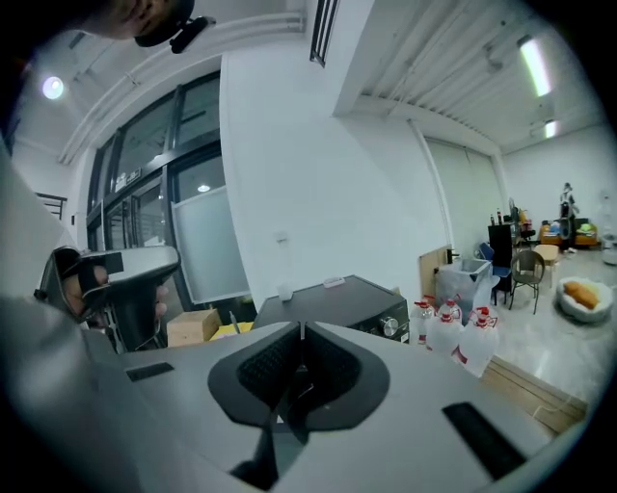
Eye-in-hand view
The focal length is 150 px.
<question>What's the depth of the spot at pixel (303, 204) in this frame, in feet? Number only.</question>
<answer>4</answer>
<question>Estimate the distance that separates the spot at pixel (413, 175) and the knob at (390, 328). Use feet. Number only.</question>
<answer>5</answer>
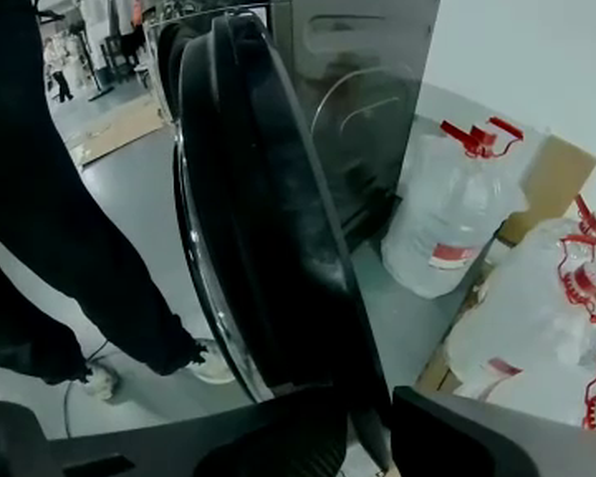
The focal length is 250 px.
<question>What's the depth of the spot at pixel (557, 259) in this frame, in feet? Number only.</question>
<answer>1</answer>
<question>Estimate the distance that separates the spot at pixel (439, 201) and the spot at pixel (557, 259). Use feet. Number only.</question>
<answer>1</answer>
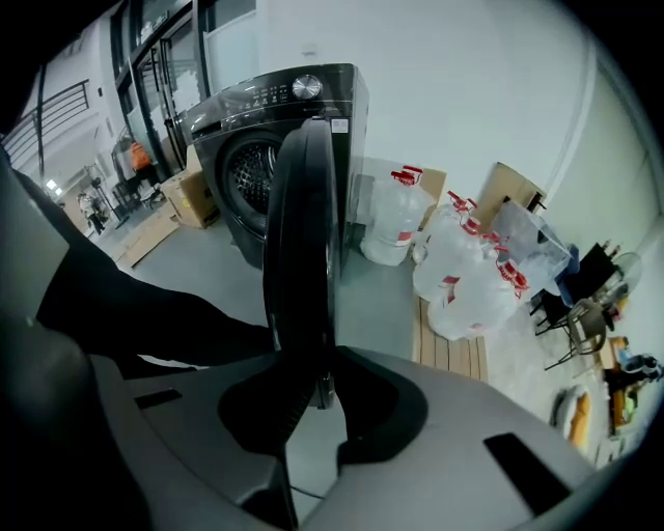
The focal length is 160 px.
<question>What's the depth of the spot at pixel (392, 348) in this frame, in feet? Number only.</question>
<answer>2</answer>
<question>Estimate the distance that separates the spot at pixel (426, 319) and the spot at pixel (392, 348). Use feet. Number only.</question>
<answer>1</answer>
